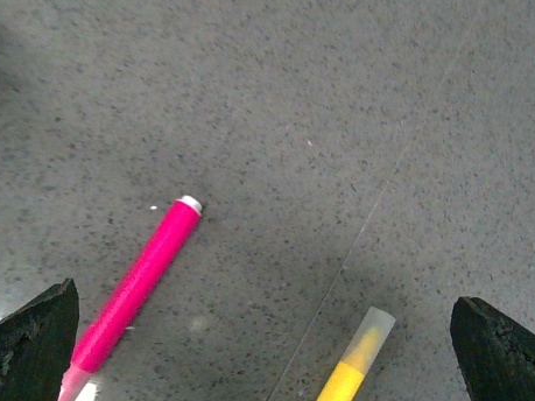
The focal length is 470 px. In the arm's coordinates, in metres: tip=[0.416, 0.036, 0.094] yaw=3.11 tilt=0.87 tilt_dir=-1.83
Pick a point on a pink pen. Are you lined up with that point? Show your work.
Pink pen: at (100, 338)
Spot straight below the gripper: (167, 329)
Gap right in the picture ≈ -0.032 m
Gap up in the picture ≈ -0.005 m
Picture right, in the arm's axes = (cos(yaw), sin(yaw)) = (cos(3.11), sin(3.11)) = (-1.000, 0.032)
Picture up, in the arm's axes = (-sin(yaw), cos(yaw)) = (-0.032, -1.000)
Move = gap right × picture right + gap up × picture up = -0.032 × (-1.000, 0.032) + (-0.005) × (-0.032, -1.000) = (0.032, 0.004) m
Target = tip + move = (0.416, 0.036) + (0.032, 0.004) = (0.448, 0.040) m
Distance to move = √(0.032² + 0.004²) = 0.032 m
Lined up (within 0.02 m)? 0.032 ≥ 0.02, so no
